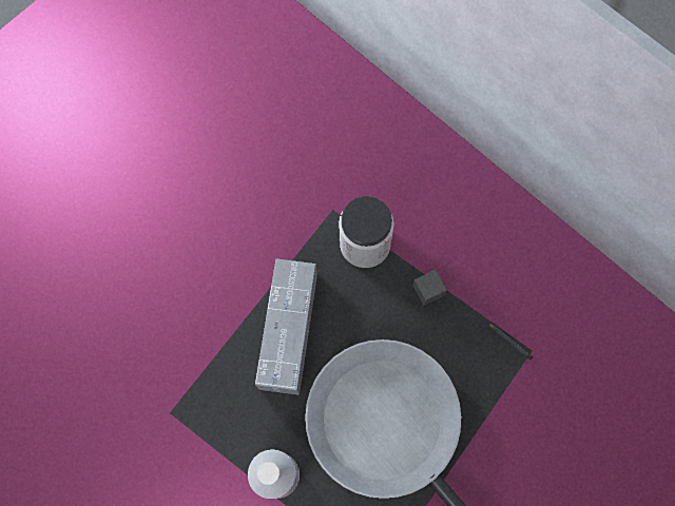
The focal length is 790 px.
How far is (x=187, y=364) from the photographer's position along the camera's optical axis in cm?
129.6

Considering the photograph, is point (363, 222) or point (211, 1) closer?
point (363, 222)

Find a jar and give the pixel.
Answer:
[366, 231]

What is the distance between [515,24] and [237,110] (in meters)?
0.507

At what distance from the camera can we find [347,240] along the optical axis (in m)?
1.236

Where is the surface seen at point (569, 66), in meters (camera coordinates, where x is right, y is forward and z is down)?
(0.351, 1.195, -0.282)

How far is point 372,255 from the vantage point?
4.157ft

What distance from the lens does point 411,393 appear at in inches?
50.06

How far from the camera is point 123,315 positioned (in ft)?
4.333

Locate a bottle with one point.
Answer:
[273,474]

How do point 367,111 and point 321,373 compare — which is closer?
point 321,373

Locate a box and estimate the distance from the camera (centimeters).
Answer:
(287,327), 124.5 centimeters

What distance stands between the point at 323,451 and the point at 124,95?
72.2 centimetres

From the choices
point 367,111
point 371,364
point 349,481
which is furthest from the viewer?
point 367,111

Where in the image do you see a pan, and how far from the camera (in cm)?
[384, 421], 126.0 cm

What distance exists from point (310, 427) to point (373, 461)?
11.5 centimetres

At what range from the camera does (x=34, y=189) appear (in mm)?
1388

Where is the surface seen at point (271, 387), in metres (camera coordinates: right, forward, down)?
(-0.101, 1.225, 0.207)

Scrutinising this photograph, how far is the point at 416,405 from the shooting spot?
126.6 cm

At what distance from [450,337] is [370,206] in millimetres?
260

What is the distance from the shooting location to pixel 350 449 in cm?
124.8
